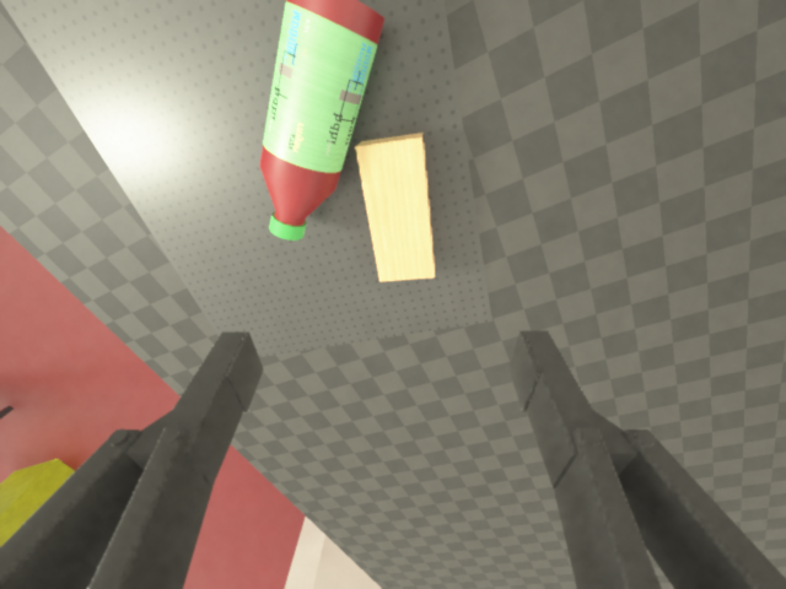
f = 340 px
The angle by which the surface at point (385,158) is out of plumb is 90 deg.
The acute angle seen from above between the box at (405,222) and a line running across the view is 82 deg.
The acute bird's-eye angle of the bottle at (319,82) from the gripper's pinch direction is 68 deg.
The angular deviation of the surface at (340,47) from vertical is 62 deg.
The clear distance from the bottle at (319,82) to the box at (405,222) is 6 mm.
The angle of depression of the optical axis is 58 deg.
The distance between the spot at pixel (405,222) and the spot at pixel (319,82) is 120 mm.
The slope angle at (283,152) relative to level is 13 deg.
